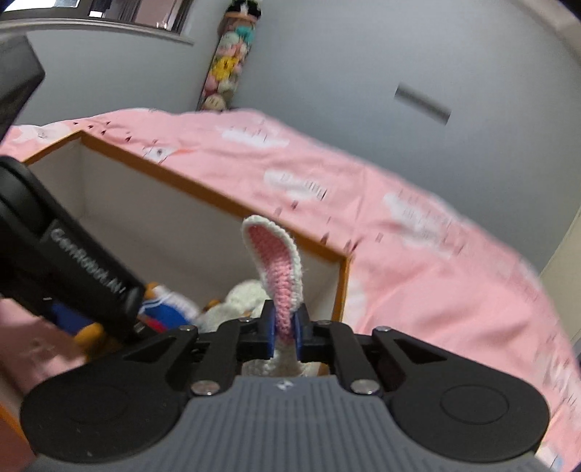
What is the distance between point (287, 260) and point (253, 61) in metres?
2.26

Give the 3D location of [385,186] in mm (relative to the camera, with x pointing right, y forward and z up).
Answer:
(276, 715, 164)

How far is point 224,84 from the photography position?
182.7 centimetres

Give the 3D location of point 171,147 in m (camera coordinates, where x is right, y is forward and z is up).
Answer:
(-0.261, 0.549, 0.220)

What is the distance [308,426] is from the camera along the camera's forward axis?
0.147 ft

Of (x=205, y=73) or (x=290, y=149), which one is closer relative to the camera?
(x=290, y=149)

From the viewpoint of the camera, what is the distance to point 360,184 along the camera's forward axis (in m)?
0.68

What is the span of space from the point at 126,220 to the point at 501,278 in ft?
3.35

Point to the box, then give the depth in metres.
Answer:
(181, 212), 0.234 metres

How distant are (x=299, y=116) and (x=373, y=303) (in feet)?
6.27

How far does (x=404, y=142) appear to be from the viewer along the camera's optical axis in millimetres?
1725

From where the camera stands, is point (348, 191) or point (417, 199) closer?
point (348, 191)

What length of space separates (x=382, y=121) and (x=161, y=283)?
1.91 m

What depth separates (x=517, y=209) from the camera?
60.45 inches

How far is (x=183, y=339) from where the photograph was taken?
8.0 centimetres

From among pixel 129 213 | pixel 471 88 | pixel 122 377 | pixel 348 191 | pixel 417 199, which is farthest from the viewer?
pixel 471 88

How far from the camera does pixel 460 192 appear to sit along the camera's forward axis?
5.558 feet

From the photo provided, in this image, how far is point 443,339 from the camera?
0.24 metres
